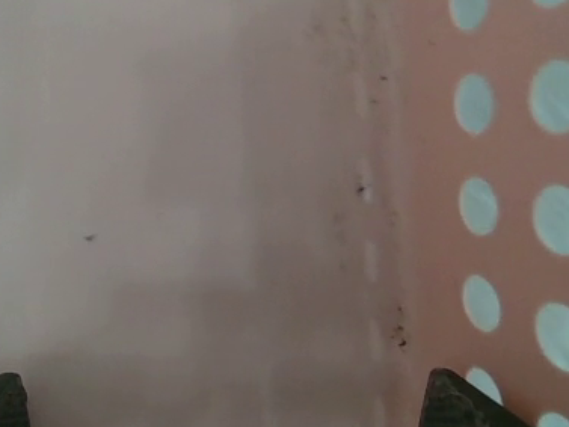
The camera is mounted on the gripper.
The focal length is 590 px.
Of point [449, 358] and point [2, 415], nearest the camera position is point [2, 415].
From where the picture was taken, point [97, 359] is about 9.9 centimetres away.
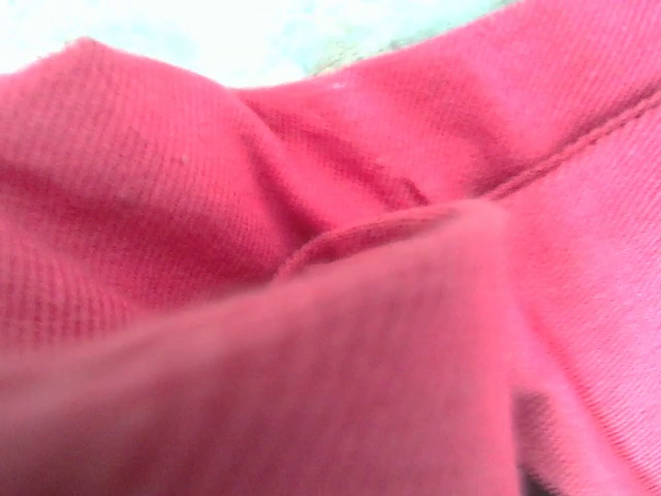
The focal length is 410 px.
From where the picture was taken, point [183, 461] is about 6.5 centimetres away.
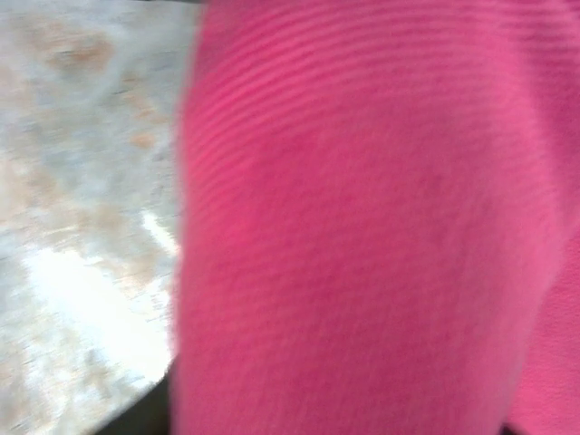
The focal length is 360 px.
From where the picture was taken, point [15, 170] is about 12.0 centimetres away.
